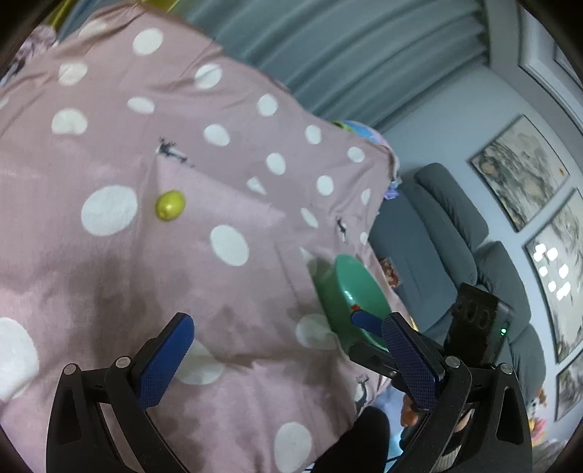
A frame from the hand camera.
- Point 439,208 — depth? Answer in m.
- It's roughly 1.034 meters from the lens.
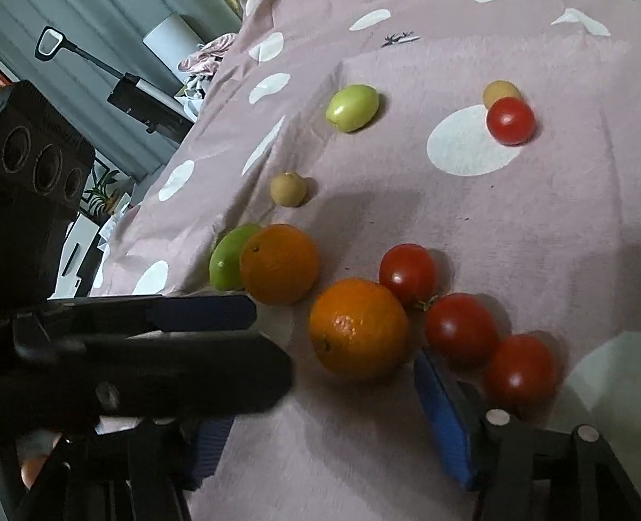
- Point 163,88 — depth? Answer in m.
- It's roughly 1.331 meters from the lens.
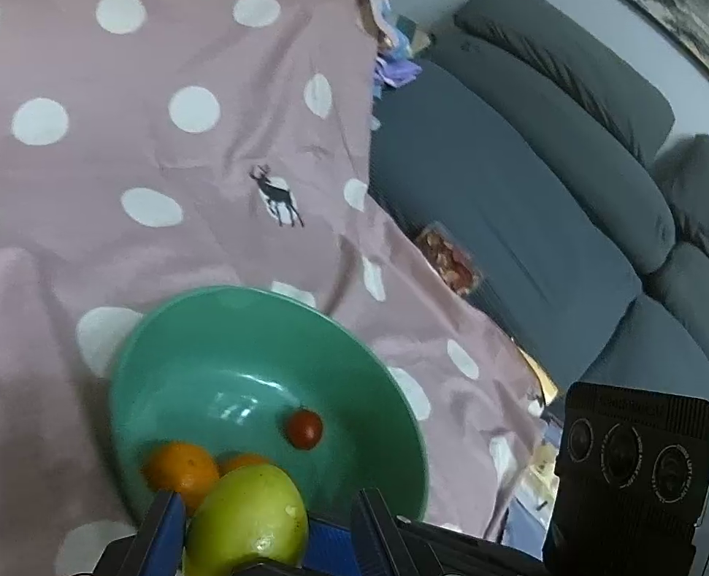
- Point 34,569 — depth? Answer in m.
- It's roughly 0.152 meters from the lens.
